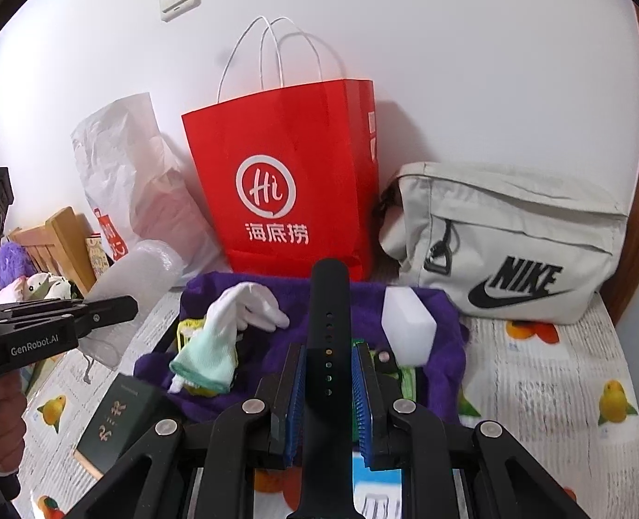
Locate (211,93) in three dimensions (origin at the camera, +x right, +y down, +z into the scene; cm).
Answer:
(-18.5, -28.7, 40.5)

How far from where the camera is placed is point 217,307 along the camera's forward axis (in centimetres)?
30.2

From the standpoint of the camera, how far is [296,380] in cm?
9.1

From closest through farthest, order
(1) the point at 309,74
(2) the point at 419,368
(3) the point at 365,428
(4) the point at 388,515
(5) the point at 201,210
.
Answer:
1. (3) the point at 365,428
2. (4) the point at 388,515
3. (2) the point at 419,368
4. (1) the point at 309,74
5. (5) the point at 201,210

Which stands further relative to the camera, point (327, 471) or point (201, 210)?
point (201, 210)

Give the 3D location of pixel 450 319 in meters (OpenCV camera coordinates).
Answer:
(0.142, 0.063, 0.281)

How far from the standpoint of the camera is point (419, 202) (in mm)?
312

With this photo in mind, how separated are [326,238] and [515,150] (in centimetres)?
30.8

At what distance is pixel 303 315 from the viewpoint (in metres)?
0.36

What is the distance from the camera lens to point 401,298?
281mm

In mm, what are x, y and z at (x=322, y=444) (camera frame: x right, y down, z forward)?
(1, 73, 96)

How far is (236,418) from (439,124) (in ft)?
1.35

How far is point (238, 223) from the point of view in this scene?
39.3 centimetres

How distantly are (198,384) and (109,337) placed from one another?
0.12 metres

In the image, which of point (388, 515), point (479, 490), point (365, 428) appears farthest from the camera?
point (388, 515)

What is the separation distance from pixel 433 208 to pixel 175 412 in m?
0.36

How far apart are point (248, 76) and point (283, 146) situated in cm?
19.4

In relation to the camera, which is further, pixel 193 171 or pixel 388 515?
pixel 193 171

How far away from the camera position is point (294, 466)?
20.8 centimetres

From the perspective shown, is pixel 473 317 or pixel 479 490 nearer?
pixel 479 490

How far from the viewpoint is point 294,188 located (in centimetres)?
32.8

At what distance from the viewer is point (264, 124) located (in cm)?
29.4

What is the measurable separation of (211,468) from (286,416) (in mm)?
28
